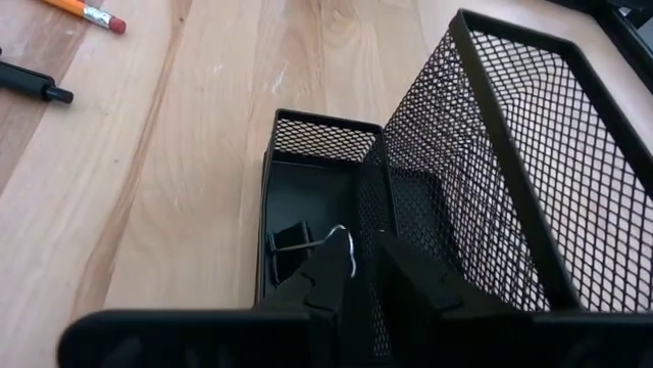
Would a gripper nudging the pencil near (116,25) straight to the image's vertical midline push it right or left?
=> right
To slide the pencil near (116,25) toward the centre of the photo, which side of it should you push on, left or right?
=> left
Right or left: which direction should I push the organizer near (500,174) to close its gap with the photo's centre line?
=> left
